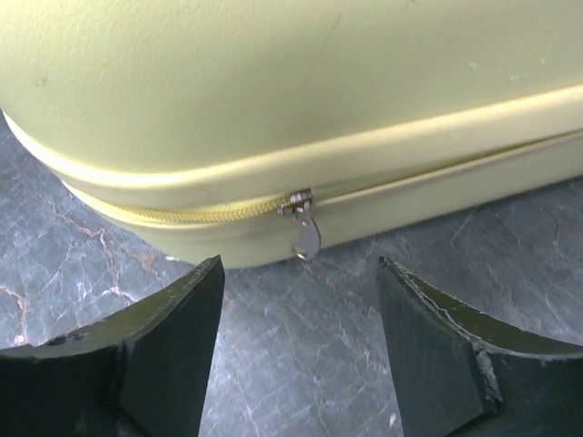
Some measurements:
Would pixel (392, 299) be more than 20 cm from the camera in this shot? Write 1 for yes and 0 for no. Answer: 0
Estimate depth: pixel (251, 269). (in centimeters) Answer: I'd estimate 25.6 cm.
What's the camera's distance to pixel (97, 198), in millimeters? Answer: About 141 mm.
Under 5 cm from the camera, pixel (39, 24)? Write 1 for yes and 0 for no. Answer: 0
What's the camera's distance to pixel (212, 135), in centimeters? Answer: Its depth is about 11.4 cm.
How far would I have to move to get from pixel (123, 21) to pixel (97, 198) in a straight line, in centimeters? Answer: About 7.1 cm, straight-line.
